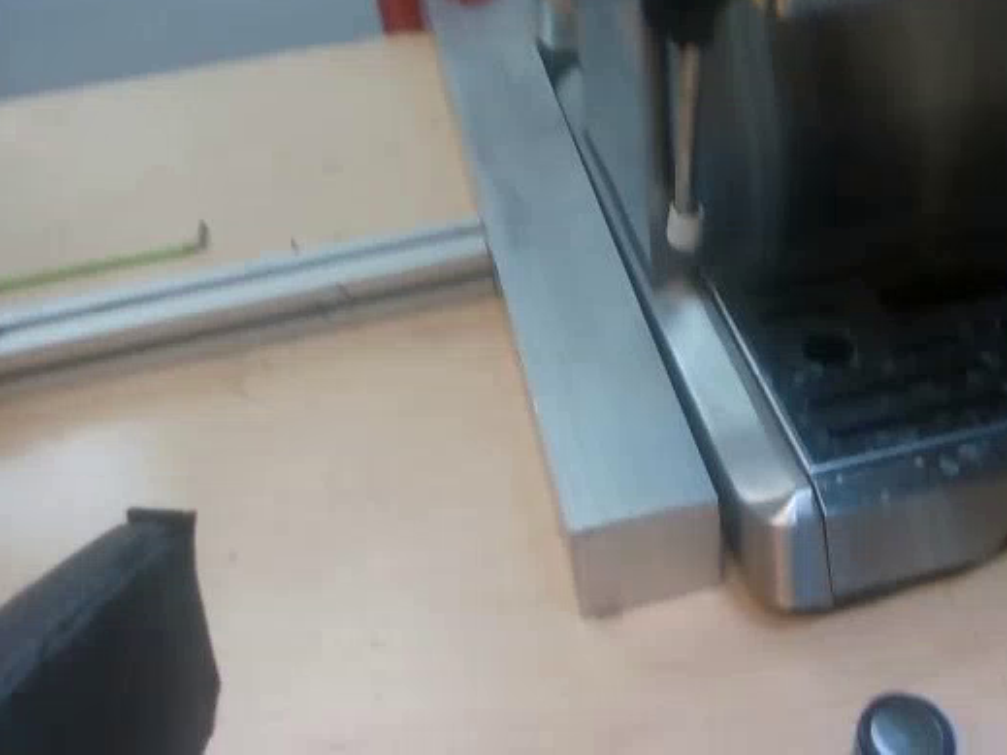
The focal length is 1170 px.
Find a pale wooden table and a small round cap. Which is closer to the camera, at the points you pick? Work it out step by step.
Pale wooden table: at (338, 462), depth ≈ 47.8 cm
Small round cap: at (905, 726), depth ≈ 30.2 cm
Compare the depths: 30.2 < 47.8
Closer to the camera: small round cap
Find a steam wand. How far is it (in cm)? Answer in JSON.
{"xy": [687, 134], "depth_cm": 41.4}
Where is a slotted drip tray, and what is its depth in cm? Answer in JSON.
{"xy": [998, 365], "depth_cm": 41.4}
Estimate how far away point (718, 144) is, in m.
0.424
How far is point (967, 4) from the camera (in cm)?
41.9
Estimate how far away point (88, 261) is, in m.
0.589
